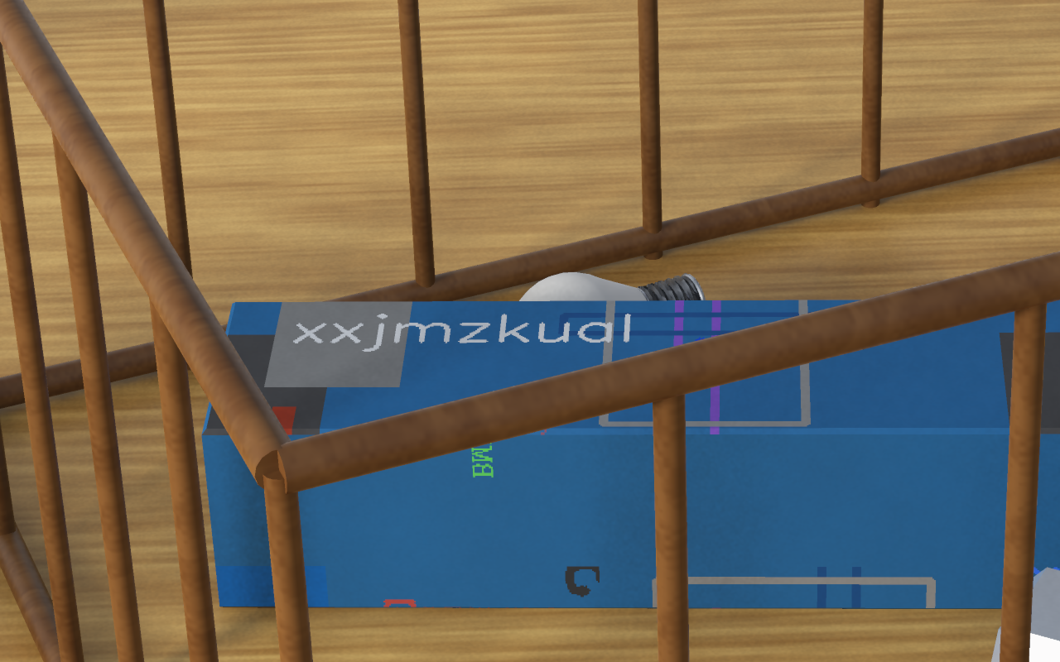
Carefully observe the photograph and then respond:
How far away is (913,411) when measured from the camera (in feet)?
2.001

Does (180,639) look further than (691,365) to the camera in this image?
Yes

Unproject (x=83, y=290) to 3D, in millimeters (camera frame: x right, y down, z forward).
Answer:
(-65, -6, 508)

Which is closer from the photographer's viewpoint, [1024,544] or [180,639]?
[1024,544]

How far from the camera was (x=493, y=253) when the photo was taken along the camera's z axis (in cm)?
73.5

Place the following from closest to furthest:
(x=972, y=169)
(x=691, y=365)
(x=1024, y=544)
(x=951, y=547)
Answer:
(x=691, y=365), (x=1024, y=544), (x=951, y=547), (x=972, y=169)

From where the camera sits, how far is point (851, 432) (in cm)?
60.6

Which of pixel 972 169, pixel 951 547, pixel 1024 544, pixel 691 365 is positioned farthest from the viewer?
pixel 972 169

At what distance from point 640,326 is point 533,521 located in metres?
0.043

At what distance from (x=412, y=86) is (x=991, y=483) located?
0.489ft

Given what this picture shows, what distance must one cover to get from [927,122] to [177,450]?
34.2 centimetres

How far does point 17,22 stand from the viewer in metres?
0.510

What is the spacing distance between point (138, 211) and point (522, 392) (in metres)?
0.069

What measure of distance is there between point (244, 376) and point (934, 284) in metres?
0.087

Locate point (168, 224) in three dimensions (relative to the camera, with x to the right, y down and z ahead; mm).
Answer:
(-70, -21, 684)

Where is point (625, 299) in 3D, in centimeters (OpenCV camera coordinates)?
(1.9, -0.6, 68.0)

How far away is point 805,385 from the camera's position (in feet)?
2.028

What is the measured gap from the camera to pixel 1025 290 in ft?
1.449

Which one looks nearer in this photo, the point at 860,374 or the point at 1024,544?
the point at 1024,544

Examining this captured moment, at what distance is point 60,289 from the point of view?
73.0cm

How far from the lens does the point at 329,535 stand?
624mm

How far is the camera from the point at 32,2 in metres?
0.841

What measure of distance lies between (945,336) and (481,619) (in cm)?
9.7
